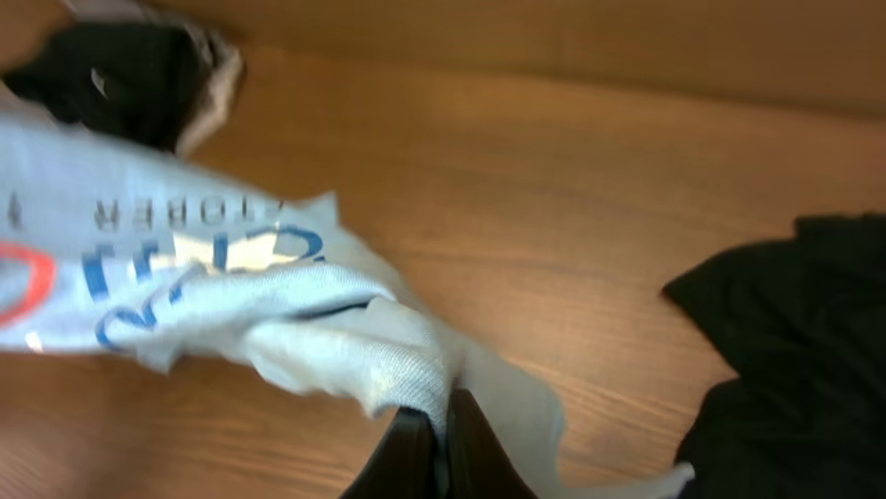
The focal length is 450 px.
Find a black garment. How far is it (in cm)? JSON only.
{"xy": [115, 75], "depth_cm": 62.0}
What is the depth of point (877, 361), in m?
0.414
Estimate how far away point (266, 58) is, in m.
0.737
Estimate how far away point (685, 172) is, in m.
0.535
